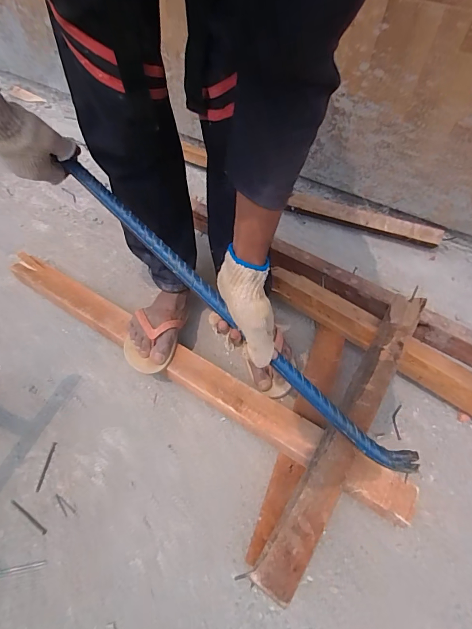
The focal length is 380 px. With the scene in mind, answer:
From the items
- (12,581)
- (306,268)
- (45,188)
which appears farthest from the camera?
(45,188)

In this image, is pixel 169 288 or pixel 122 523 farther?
pixel 169 288

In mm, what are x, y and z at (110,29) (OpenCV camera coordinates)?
(-139, -316, 420)

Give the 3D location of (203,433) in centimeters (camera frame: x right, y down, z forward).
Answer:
(-5.7, 20.8, 66.0)

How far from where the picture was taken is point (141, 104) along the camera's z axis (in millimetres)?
473

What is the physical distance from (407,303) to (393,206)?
14.27 inches

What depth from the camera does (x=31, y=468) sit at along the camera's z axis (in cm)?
61.3

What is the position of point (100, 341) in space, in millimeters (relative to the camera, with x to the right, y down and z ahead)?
(-273, 55, 764)

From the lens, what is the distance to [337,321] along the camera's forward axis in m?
0.724

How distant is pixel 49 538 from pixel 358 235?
89.2 centimetres

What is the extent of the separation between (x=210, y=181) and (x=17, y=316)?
0.504 metres

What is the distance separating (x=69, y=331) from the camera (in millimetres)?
779

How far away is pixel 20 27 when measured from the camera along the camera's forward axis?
3.695 feet

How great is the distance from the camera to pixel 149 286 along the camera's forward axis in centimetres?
85.5

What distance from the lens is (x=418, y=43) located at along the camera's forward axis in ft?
2.295

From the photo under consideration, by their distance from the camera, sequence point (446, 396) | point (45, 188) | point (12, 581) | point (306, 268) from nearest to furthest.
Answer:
1. point (12, 581)
2. point (446, 396)
3. point (306, 268)
4. point (45, 188)

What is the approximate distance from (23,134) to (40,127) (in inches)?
0.96

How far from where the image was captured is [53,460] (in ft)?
2.049

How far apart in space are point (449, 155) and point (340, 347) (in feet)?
1.525

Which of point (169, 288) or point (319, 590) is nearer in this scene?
point (319, 590)

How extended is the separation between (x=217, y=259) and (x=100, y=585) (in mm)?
515

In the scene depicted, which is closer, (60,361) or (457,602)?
(457,602)

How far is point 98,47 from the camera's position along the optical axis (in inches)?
16.96
